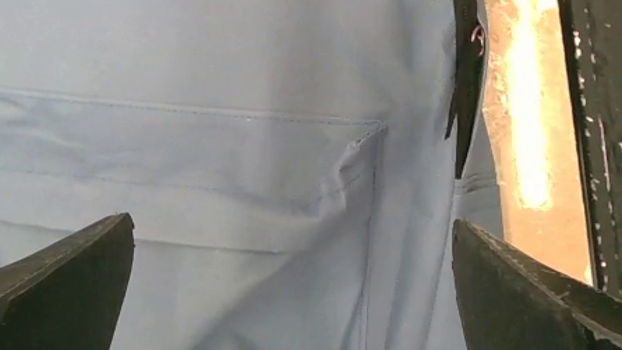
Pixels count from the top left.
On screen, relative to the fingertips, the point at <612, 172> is higher.
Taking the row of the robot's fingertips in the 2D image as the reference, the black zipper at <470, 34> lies above it.
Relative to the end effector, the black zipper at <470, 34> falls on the right.
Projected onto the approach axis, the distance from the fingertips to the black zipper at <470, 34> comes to 4.6 inches.
